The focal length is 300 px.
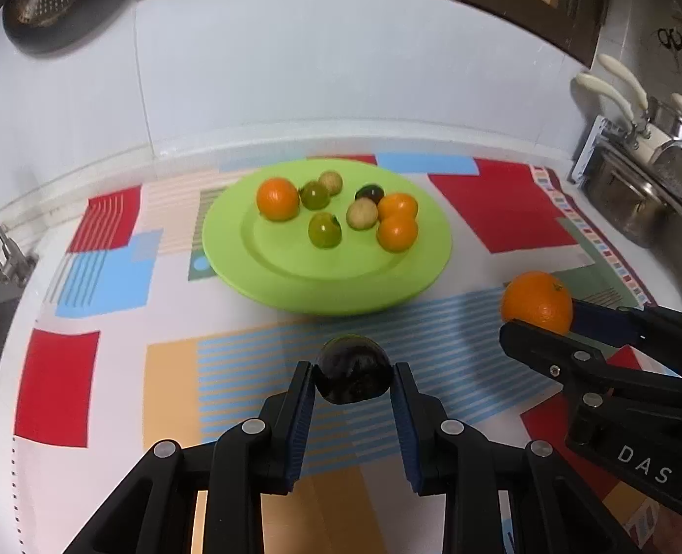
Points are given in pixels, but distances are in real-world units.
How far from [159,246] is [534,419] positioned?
1.120 feet

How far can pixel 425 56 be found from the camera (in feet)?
0.942

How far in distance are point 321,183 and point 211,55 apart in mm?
196

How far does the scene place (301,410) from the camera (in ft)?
0.295

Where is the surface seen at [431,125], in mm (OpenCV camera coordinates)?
(123, -212, 367)

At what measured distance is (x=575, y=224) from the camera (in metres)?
0.346

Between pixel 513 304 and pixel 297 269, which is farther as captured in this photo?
pixel 297 269

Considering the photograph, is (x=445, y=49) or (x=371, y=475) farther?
(x=445, y=49)

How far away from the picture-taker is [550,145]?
420mm

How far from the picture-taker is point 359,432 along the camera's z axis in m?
0.154

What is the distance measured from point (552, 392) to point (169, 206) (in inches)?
15.74

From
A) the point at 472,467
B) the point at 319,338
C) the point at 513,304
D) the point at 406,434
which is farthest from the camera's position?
the point at 319,338

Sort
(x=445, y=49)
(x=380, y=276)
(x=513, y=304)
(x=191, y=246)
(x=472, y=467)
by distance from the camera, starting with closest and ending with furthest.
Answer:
(x=472, y=467), (x=513, y=304), (x=380, y=276), (x=191, y=246), (x=445, y=49)

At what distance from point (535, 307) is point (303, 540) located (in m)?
0.166

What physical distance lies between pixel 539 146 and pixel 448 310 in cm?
42.8

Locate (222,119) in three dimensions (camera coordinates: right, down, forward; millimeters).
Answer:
(-138, -184, 296)

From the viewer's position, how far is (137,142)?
0.906 feet

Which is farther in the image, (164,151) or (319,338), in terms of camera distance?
(164,151)

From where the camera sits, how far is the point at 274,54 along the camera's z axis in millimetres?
256

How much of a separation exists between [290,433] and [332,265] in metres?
0.170

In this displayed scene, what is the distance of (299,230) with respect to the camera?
0.866 feet

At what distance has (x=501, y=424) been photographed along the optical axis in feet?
0.516

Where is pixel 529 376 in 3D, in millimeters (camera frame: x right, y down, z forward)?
(138, 71, 181)
